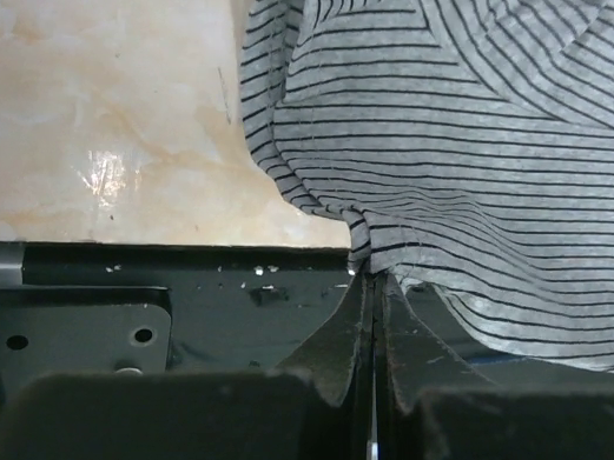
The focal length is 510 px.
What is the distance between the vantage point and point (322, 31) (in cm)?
17.8

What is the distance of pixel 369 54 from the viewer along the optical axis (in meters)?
0.19

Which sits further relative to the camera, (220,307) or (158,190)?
(220,307)

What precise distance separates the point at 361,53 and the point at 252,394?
0.17m

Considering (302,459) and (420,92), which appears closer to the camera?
(302,459)

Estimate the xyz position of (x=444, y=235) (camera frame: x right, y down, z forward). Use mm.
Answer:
(60, 3, 216)

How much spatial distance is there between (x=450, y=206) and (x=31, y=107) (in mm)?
162

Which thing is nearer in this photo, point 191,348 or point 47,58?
point 47,58

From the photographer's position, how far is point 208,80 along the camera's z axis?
17.6cm

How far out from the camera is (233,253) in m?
0.21

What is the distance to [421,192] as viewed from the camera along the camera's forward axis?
0.718 ft

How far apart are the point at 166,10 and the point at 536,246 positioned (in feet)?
0.62

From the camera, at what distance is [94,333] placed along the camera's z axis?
0.20 meters

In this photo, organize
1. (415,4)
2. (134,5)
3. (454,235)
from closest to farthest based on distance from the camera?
(134,5) < (415,4) < (454,235)

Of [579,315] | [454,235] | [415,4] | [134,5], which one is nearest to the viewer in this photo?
[134,5]

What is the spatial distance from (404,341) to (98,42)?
13.1cm

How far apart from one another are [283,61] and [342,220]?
2.83 inches

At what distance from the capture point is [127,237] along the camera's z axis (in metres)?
0.20

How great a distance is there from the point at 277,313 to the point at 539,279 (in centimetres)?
12.5

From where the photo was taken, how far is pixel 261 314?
22.8 cm

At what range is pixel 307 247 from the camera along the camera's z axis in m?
0.22

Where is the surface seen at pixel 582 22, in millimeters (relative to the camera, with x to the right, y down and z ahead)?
(118, -89, 201)

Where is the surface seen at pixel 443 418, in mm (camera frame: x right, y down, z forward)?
(9, 13, 33)
